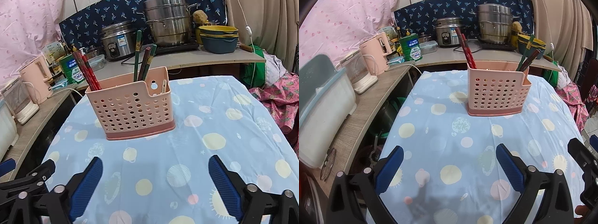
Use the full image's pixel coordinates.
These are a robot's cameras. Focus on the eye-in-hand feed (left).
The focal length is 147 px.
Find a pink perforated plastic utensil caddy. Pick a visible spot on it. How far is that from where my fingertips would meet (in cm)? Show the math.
Where the fingertips would meet: pixel (157, 159), depth ≈ 12.9 cm
Pink perforated plastic utensil caddy: pixel (132, 111), depth ≈ 32.6 cm
Ahead = object depth - fingertip depth = 32.6 - 12.9 = 19.7 cm
Right of the fingertips ≈ -5.5 cm
Down from the fingertips ≈ -5.4 cm
Total distance = √(ahead² + right² + down²) = √(19.7² + (-5.5)² + (-5.4)²) = 21.2 cm
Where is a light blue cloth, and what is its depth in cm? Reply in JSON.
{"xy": [202, 173], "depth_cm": 25.6}
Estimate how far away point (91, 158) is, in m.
0.334
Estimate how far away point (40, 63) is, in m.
0.565
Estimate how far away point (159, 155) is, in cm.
30.7
